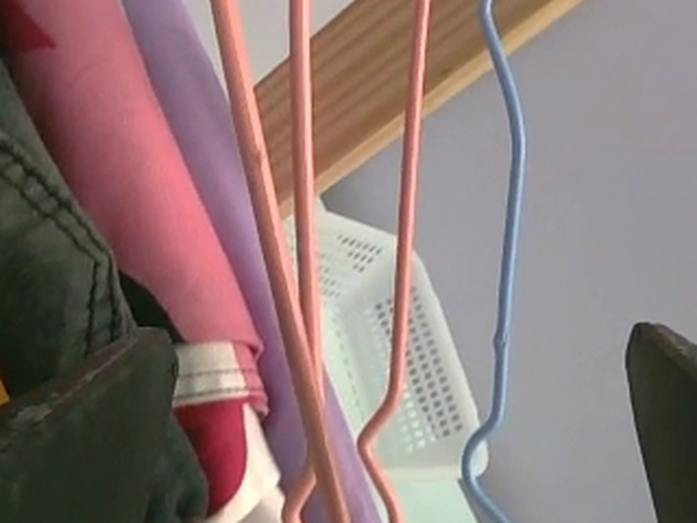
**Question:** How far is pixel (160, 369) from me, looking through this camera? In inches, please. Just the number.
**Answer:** 6

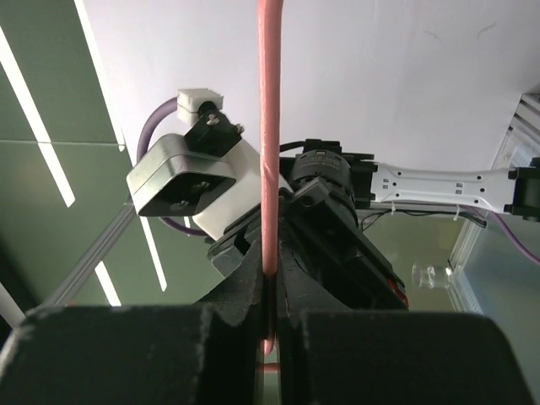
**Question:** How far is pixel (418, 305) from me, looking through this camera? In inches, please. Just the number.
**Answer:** 41

